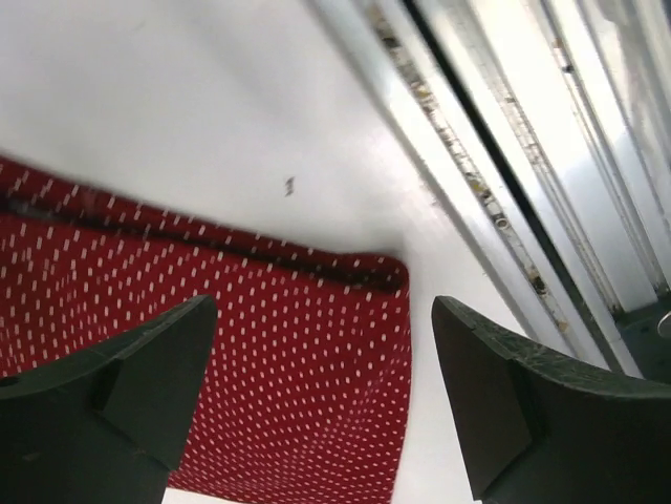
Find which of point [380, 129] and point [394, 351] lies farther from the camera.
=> point [394, 351]
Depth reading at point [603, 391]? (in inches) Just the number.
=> 2.4
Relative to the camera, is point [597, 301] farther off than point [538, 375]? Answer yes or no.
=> yes
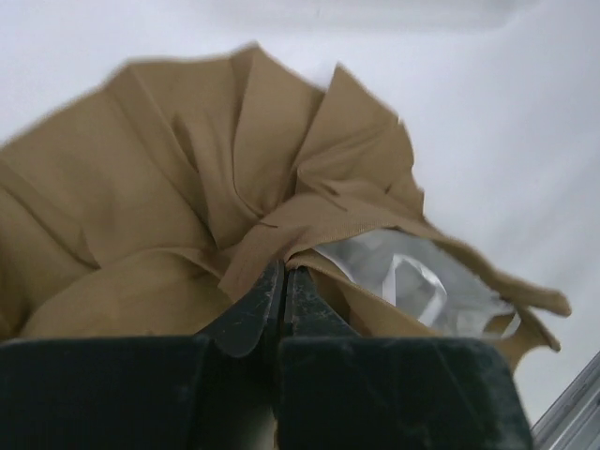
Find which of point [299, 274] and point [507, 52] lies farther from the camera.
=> point [507, 52]
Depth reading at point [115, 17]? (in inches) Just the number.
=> 10.0
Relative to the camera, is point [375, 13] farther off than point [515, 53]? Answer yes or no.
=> no
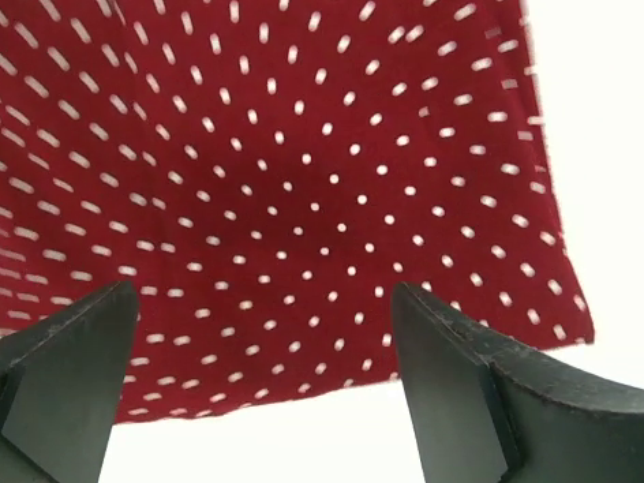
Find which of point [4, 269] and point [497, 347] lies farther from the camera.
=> point [4, 269]
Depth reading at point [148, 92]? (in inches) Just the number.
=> 7.8
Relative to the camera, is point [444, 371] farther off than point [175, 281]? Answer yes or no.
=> no
